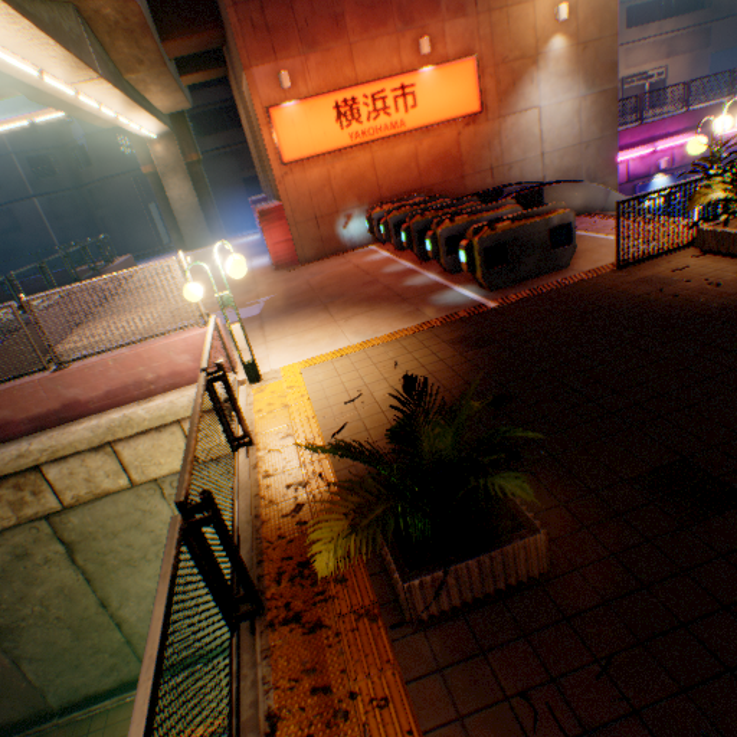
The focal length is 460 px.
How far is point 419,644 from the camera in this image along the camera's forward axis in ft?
10.2

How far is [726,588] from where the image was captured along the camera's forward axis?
120 inches

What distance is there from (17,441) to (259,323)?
507cm

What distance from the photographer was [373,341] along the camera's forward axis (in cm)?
797

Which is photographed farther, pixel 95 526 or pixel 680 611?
pixel 95 526

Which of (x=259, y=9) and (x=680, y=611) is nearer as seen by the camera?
(x=680, y=611)

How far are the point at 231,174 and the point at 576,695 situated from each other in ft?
129

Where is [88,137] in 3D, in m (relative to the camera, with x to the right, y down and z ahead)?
(-20.41, -16.83, 32.37)

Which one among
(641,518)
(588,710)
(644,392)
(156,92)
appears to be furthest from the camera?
(156,92)

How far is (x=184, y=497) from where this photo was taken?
10.4 ft

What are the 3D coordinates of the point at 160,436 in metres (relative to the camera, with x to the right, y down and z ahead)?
(-3.65, 1.19, 7.91)

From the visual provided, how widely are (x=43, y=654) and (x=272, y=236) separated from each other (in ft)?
40.1

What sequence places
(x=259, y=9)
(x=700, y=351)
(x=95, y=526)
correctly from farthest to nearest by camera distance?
(x=259, y=9)
(x=95, y=526)
(x=700, y=351)

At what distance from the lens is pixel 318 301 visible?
36.2 ft

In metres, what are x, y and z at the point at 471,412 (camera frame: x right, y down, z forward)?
(0.76, 0.33, 3.50)

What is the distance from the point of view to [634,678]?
2695 mm

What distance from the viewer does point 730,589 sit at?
3.03 meters

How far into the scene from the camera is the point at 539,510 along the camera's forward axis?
12.9ft

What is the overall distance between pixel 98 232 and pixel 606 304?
134ft

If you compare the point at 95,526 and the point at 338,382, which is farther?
the point at 95,526

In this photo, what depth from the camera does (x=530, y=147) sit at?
16.1 m

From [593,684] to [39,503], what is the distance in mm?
8659

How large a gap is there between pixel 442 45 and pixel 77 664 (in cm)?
1870
